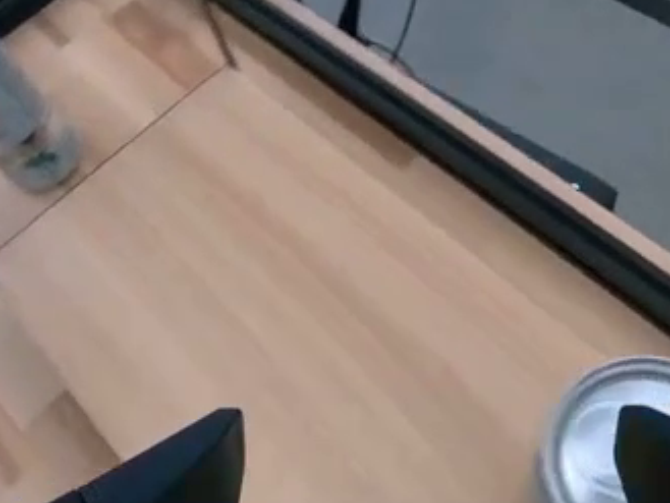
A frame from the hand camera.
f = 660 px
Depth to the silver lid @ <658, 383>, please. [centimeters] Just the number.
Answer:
16.7
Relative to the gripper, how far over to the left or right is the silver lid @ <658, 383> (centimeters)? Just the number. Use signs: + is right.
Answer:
6.1
